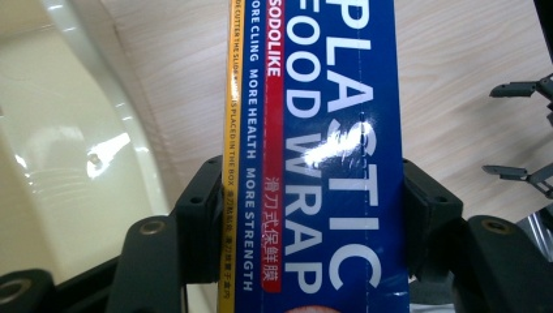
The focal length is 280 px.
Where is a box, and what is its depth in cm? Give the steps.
Pixel: (312, 257)
Edges: (223, 156), (401, 156)
Size in the image = 401 - 223 = 178 px
Actual size ≈ 5.4 cm
Distance = focal length * actual size / size in the image = 280 * 5.4 / 178 = 8.5 cm
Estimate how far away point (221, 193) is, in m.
0.08
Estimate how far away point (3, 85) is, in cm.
27.8
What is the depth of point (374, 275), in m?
0.08
